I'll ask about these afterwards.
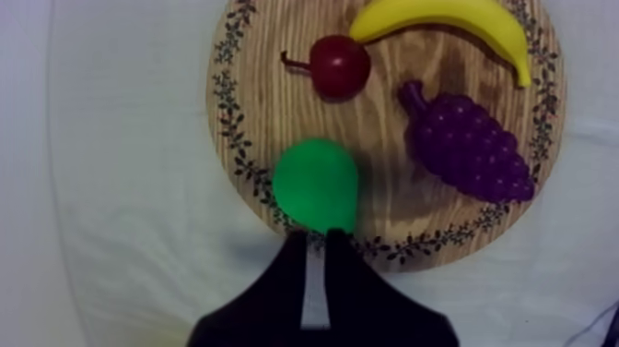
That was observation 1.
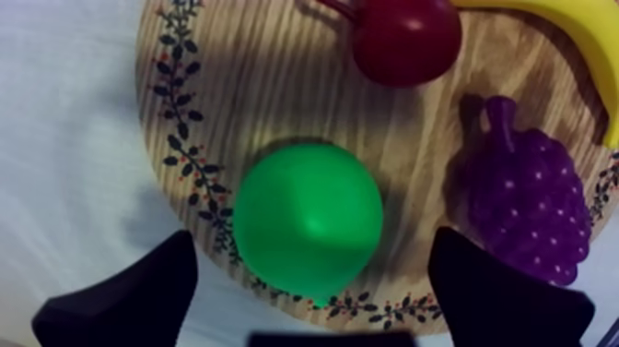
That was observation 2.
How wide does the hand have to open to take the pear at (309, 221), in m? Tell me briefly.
0.065 meters

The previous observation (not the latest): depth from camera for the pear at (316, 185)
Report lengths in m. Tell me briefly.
It's roughly 0.264 meters from the lens.

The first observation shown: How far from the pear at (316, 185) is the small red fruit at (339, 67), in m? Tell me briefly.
0.088 meters

